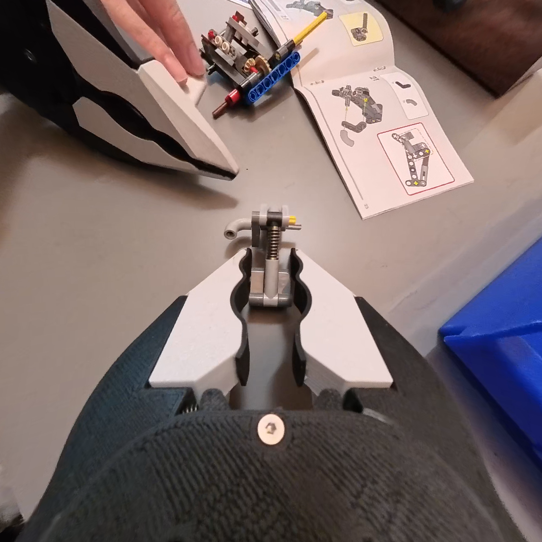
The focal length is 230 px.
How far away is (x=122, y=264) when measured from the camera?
150 millimetres

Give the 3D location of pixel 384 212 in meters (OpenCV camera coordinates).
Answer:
(0.086, -0.044, 0.172)

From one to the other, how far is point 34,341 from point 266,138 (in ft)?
0.682

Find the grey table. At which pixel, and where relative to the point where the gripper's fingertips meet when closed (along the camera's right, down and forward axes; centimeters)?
(103, 249), offset (-11.2, 0.0, -0.1)

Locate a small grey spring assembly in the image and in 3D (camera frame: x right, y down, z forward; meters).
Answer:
[272, 255], at (0.001, -0.008, 0.124)

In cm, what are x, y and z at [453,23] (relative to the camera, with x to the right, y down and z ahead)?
(16.4, -22.2, 20.4)

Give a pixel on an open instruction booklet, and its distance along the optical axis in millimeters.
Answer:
(387, 123), 191 millimeters

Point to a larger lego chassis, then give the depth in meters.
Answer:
(252, 67), 0.188 meters

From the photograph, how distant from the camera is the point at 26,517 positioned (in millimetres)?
113

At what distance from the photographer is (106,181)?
165 mm

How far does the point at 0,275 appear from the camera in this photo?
5.63 inches

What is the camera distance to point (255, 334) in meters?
0.143

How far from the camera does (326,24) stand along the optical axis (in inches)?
8.07

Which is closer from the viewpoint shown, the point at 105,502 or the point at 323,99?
the point at 105,502

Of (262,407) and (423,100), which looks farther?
(423,100)

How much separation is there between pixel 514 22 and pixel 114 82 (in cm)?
29.4

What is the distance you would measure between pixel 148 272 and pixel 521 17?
33.6cm

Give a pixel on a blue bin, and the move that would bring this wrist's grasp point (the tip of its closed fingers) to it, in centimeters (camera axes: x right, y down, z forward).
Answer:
[498, 351], offset (9.8, 4.9, -5.5)

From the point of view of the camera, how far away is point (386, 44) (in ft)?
0.682

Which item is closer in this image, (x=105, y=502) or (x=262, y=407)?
(x=105, y=502)

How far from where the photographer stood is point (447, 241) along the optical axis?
168mm

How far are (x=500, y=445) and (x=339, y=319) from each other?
0.148 metres
